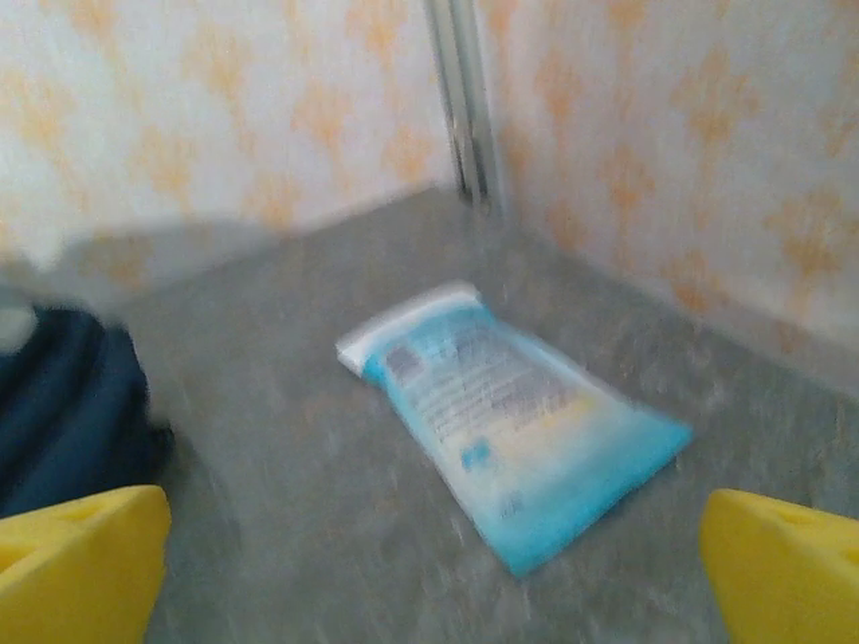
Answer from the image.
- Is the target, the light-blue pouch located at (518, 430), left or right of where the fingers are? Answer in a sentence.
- In the photo, the light-blue pouch located at (518, 430) is found to the right of the gripper.
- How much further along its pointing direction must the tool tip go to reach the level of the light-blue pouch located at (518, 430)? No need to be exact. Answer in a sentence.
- Moving straight along its axis, the tool tip reaches the level of the light-blue pouch located at (518, 430) after 5 inches.
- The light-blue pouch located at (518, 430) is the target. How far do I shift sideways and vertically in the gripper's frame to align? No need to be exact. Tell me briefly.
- Move 1 inch to the right and 3 inches down.
